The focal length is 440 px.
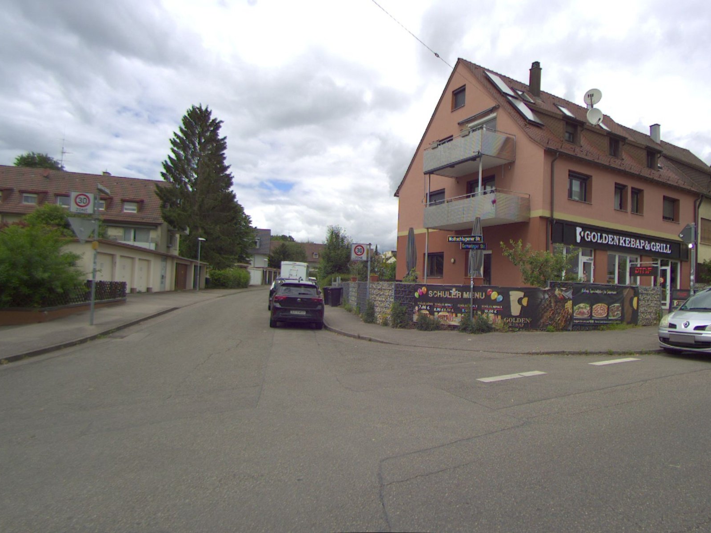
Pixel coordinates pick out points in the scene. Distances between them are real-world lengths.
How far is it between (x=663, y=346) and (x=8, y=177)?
57.3 m

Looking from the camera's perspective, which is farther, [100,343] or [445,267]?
[445,267]

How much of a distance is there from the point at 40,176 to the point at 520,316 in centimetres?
5273

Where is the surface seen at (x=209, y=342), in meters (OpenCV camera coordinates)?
(-3.33, 1.67, 10.29)

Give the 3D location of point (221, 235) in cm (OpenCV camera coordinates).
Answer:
(-1402, -315, 4716)

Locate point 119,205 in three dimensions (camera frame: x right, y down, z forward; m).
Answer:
(-24.08, -6.00, 46.57)

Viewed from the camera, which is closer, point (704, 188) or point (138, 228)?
point (704, 188)

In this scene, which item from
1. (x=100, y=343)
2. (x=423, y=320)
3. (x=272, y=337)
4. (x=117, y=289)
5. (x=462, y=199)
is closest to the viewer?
(x=100, y=343)

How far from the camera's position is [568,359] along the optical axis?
842 centimetres

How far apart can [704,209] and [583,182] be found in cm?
1153

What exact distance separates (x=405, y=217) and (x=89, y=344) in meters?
20.2

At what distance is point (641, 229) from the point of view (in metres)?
21.7

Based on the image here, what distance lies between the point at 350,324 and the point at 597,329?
7.37 m

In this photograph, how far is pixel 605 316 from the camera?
12.9m

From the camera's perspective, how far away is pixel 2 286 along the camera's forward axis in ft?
43.0

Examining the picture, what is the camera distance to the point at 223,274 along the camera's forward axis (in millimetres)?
45894

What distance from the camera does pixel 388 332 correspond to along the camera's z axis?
12081 mm

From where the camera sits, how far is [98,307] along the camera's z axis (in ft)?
51.6

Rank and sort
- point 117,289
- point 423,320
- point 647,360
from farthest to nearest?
1. point 117,289
2. point 423,320
3. point 647,360

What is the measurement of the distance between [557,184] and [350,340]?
12.9 meters

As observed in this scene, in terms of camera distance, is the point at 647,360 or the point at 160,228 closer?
the point at 647,360

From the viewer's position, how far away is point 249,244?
71.2 m

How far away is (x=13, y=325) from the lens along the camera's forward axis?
11033mm
